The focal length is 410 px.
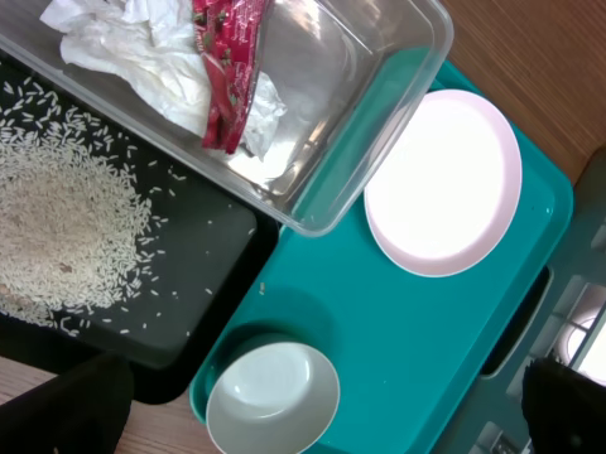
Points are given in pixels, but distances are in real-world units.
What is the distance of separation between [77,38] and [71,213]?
0.130 metres

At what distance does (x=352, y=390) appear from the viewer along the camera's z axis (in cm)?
44.2

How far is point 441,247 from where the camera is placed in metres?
0.431

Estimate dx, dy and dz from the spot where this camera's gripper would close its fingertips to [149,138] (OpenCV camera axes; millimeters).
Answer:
(-108, -94, 187)

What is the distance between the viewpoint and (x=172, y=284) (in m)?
0.365

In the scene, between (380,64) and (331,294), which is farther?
(331,294)

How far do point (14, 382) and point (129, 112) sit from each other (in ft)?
0.793

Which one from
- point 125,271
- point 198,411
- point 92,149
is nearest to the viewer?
point 92,149

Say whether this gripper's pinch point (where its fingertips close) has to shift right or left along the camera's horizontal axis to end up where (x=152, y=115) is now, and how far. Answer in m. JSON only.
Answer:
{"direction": "left", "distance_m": 0.116}

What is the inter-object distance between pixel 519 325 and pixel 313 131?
12.99 inches

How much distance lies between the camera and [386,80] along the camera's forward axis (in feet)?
1.125

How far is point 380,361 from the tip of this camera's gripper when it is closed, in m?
0.377

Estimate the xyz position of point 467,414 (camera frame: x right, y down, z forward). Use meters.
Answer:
(0.195, 0.222, 0.468)

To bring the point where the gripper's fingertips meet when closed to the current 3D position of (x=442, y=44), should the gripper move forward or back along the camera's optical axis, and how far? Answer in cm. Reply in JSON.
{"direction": "forward", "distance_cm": 18.5}

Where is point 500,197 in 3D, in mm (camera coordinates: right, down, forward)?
(215, -32, 431)

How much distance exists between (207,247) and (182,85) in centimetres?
14.0

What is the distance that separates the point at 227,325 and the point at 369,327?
15.2 centimetres

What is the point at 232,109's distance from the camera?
0.951 ft

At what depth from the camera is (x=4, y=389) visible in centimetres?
34.6

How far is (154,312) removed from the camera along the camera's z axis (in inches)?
14.39

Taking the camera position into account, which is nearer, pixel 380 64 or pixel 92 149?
pixel 92 149

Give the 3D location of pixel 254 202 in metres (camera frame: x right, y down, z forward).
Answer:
(-0.034, -0.018, 0.299)

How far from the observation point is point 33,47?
0.281 meters

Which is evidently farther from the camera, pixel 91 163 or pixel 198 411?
pixel 198 411

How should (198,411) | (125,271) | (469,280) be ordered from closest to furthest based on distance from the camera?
(125,271) → (198,411) → (469,280)

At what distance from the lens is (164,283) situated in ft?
1.189

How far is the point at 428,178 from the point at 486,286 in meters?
0.159
